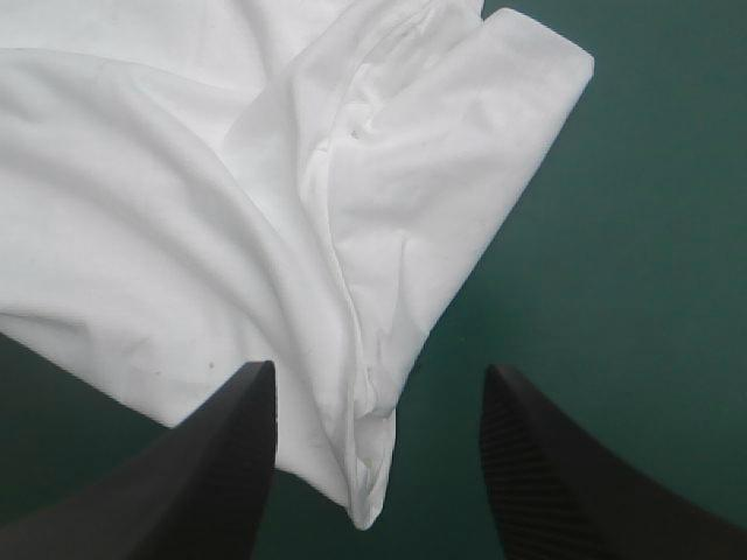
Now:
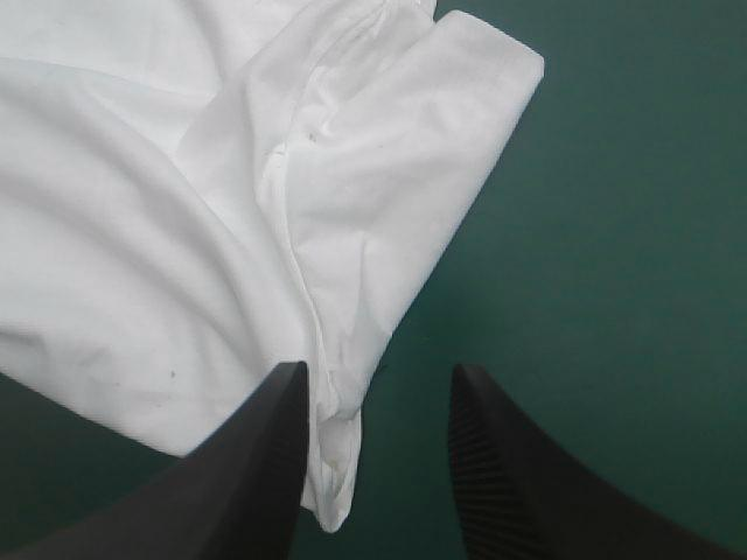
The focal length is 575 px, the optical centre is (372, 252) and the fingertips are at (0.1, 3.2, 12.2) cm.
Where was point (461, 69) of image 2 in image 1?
[508, 68]
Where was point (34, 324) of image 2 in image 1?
[78, 312]
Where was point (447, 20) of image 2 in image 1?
[495, 18]
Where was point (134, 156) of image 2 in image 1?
[180, 150]
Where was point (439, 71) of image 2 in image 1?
[485, 70]
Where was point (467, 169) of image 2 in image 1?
[511, 169]
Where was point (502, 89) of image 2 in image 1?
[549, 89]
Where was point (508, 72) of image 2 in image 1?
[556, 72]
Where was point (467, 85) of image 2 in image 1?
[514, 84]
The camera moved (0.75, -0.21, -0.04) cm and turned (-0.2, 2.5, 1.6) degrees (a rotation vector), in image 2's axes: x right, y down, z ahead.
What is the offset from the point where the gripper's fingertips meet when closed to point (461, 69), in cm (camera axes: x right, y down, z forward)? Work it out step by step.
In image 1: (508, 68)
Lens distortion: small
Corrected for the turn = (508, 68) rotated by (0.2, -2.5, -1.6) degrees = (477, 64)
Parallax in x = 477 − 461 = 16 px
Pixels from centre = 477 − 372 = 105 px
Depth = (focal length × move right − pixels from centre × move ahead) ÷ parallax = (575 × 0.75 − 105 × (-0.04)) ÷ 16 = (431.25 − (-4.2)) ÷ 16 = 435.45 ÷ 16 = 27.2 cm
Right of the camera = (x − centre x) × depth ÷ focal length = (461 − 372) × 27.2 ÷ 575 = 4.2 cm
Down from the camera = (y − centre y) × depth ÷ focal length = (69 − 252) × 27.2 ÷ 575 = -8.7 cm
From the fingertips = (right, down, depth) − fingertips = (4.2, -8.7, 27.2) − (0.1, 3.2, 12.2) = (4.1, -11.9, 15.0) cm
Would the fingertips close on that exact spot? no
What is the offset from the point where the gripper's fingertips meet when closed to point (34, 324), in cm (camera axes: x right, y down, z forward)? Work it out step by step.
In image 1: (78, 312)
Lens distortion: small
Corrected for the turn = (78, 312) rotated by (0.2, -2.5, -1.6) degrees = (48, 320)
Parallax in x = 48 − 34 = 14 px
Pixels from centre = 48 − 372 = -324 px
Depth = (focal length × move right − pixels from centre × move ahead) ÷ parallax = (575 × 0.75 − (-324) × (-0.04)) ÷ 14 = (431.25 − 12.96) ÷ 14 = 418.29 ÷ 14 = 29.9 cm
Right of the camera ≈ -17.3 cm
Down from the camera ≈ 3.7 cm
From the fingertips = (right, down, depth) − fingertips = (-17.3, 3.7, 29.9) − (0.1, 3.2, 12.2) = (-17.4, 0.5, 17.7) cm
Would the fingertips close on that exact spot? no
